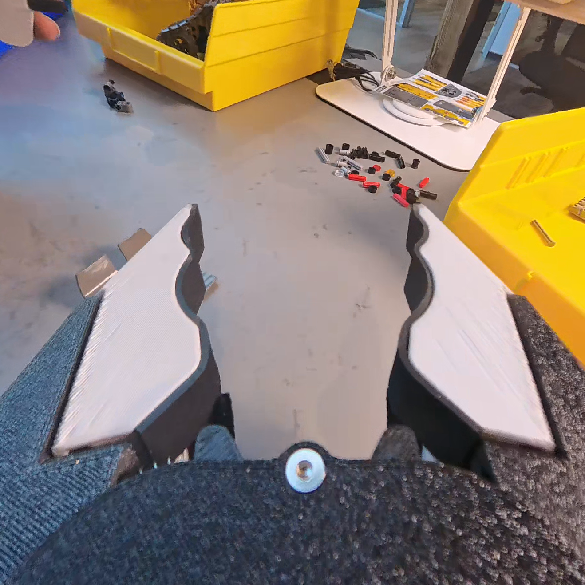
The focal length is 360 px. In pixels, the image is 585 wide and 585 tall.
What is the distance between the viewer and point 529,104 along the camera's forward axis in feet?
6.525

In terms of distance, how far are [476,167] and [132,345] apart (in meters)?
0.214

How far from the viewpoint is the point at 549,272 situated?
0.191 meters

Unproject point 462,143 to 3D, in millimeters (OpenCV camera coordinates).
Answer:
(196, -173, 377)

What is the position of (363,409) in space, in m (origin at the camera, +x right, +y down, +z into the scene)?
(0.037, 0.057, 0.191)

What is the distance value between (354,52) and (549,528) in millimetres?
656

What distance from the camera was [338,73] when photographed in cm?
45.9

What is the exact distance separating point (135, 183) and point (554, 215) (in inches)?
14.34

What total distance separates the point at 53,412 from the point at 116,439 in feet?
0.044

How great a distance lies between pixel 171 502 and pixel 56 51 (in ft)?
1.793

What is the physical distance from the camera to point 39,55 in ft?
1.289

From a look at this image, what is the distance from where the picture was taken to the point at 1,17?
20.7 cm

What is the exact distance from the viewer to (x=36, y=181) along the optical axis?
0.266 metres

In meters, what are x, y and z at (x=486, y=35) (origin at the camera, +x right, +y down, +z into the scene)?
(1.890, -2.501, 3.022)

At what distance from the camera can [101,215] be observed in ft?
0.825

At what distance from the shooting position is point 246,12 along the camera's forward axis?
299mm

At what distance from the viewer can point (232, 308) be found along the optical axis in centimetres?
21.8

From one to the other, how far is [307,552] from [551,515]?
0.035 m
